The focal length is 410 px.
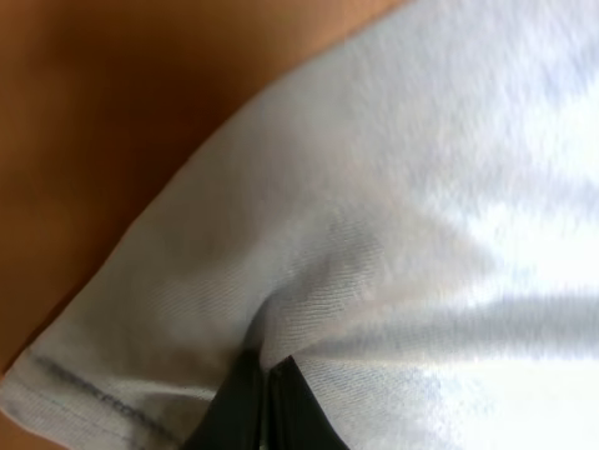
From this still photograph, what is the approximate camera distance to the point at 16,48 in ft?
0.224

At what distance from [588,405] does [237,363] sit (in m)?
0.086

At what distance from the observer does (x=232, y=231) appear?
78mm

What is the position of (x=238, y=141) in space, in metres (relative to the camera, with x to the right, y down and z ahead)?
(-0.011, -0.015, 0.074)

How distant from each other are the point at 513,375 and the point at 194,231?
8.0 cm

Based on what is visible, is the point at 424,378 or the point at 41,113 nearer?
the point at 41,113

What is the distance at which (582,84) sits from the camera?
7.8cm

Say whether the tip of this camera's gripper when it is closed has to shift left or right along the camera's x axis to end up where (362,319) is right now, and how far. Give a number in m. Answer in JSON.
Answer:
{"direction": "right", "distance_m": 0.023}

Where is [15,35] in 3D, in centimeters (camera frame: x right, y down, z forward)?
(-5.1, -3.4, 6.8)

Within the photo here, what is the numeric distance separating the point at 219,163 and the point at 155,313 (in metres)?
0.034

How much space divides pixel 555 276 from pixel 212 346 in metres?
0.076

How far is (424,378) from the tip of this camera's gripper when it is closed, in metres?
0.038

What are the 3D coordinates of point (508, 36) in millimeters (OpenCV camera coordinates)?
(37, -33, 74)

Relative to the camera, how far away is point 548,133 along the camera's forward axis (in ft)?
0.266

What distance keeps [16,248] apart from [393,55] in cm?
7.9

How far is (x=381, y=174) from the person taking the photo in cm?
8.0

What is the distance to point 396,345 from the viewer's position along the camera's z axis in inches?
3.69

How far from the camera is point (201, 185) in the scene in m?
0.076

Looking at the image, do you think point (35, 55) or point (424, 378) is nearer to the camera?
point (35, 55)

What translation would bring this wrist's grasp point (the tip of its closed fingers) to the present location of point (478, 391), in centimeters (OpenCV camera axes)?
(5.1, 0.5, 0.3)

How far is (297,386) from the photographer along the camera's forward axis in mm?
73

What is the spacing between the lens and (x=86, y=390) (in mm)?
85
